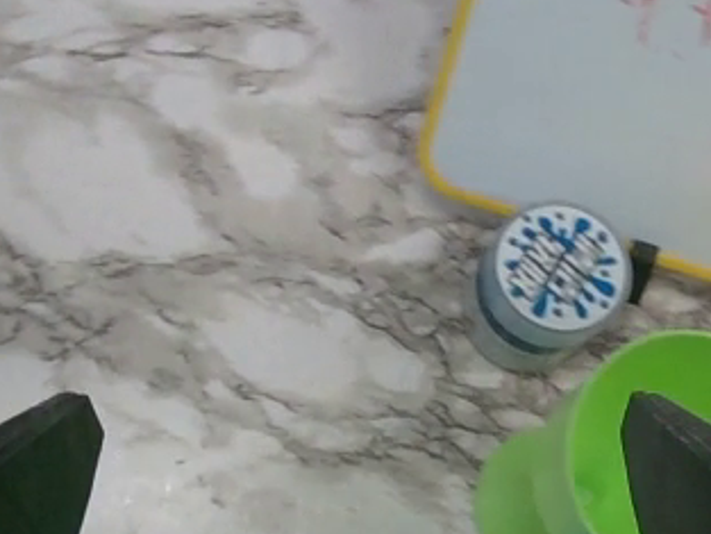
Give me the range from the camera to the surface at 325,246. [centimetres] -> Close to 46.1 cm.
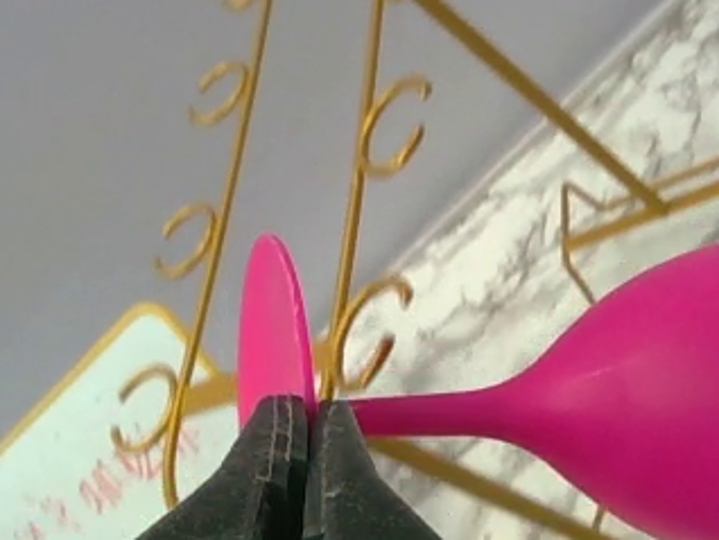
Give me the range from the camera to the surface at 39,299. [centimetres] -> Close to 77.8 cm.
